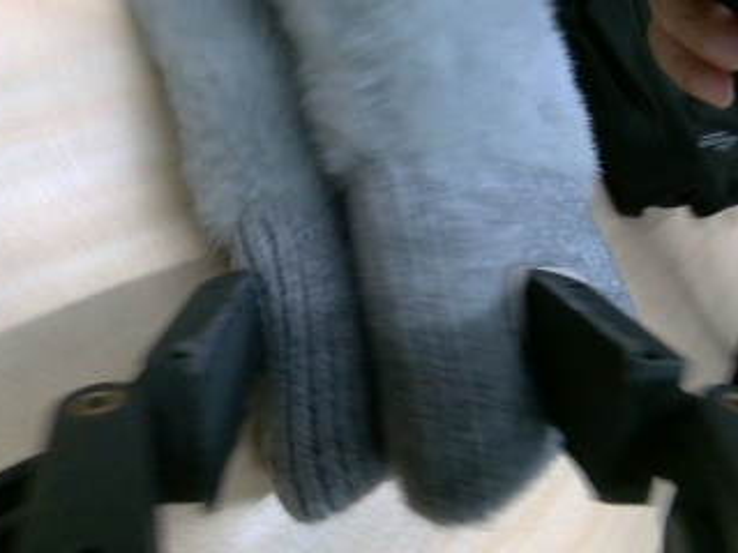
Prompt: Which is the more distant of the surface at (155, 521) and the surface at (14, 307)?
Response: The surface at (14, 307).

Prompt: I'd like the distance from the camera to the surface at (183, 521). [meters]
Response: 0.088m.

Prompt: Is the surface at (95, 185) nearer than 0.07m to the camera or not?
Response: No.

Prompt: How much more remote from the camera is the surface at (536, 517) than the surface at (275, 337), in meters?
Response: 0.066m.

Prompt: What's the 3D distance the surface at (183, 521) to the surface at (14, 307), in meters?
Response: 0.051m.

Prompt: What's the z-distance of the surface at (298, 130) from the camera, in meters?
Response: 0.104m.

